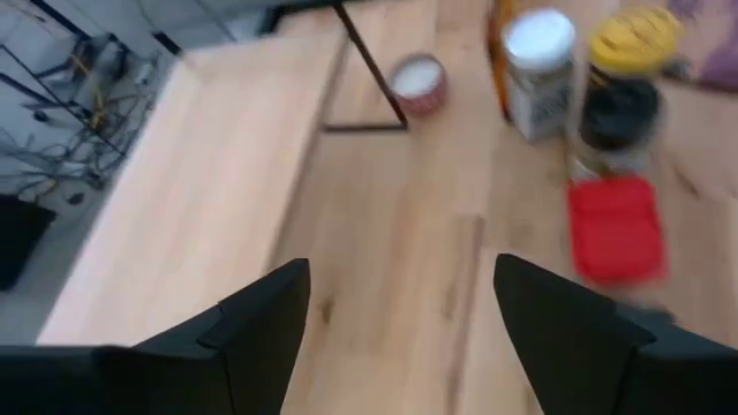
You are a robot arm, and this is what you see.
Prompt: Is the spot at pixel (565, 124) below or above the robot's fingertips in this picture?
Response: In the picture, the spot at pixel (565, 124) is above the robot's fingertips.

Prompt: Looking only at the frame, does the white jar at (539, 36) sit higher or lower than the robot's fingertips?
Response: The white jar at (539, 36) is higher in the frame.

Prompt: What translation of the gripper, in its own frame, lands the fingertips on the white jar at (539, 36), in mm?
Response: You'd move 108 mm to the right, 83 mm up and 195 mm forward.

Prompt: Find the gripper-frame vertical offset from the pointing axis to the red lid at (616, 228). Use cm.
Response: The TCP, moving up or down in gripper coordinates to center on the red lid at (616, 228), needs to go 3.0 cm down.

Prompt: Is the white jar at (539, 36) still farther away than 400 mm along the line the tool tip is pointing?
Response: No

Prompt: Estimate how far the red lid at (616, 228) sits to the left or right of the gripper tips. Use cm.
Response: Something like 13.5 cm to the right.

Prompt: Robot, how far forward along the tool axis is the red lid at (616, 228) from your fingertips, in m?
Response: That'd be 0.108 m.

